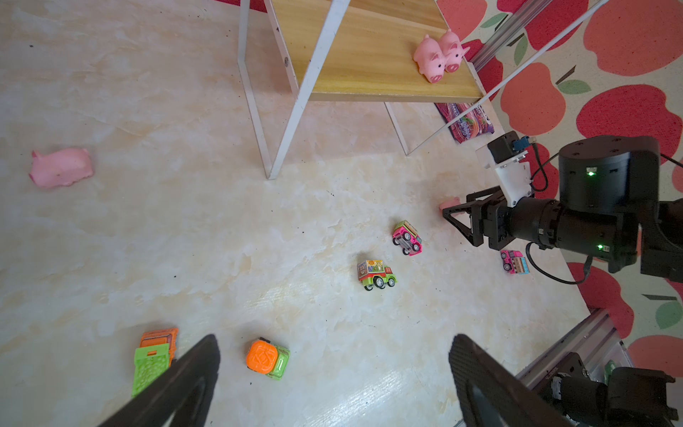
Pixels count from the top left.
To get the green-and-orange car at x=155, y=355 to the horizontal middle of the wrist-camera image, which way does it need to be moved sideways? right
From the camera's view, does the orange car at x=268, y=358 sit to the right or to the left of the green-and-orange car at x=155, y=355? right
